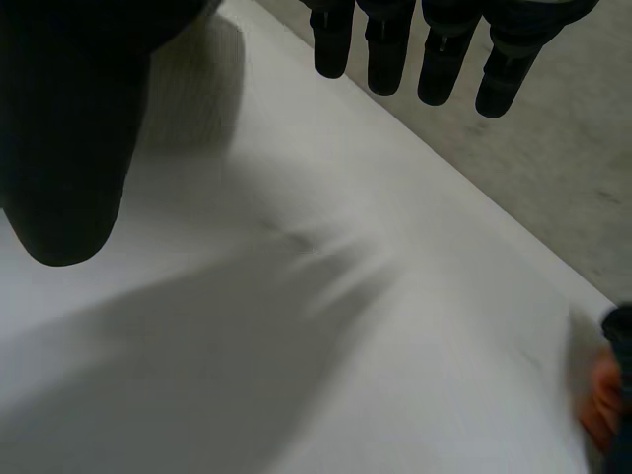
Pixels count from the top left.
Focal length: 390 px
### From the camera, how far is the point at (322, 420), in centimetres? No need to be exact. Number only.
16

### depth from camera for the point at (517, 147)
Use centimetres. No need to be exact. Number only.
61

### Please tell me whether the point at (536, 96) or the point at (527, 414) is farther from the camera.
point at (536, 96)

### In the actual world, the point at (302, 83) is how far from the point at (536, 96), in centimetres? No need to be exact. Number only.
36

### Along the viewing direction, how far away is the point at (536, 211), in centimetres? No need to be exact. Number only.
61

### Depth to the point at (247, 226), please. Use centimetres. No need to be exact. Number only.
23

### How far does the point at (302, 83) lie from the point of view of this shot, in centimetres? No need to be exact. Number only.
51

### Distance between the point at (322, 420) and the point at (247, 226) please
Use centimetres. No need to be exact. Number only.
11

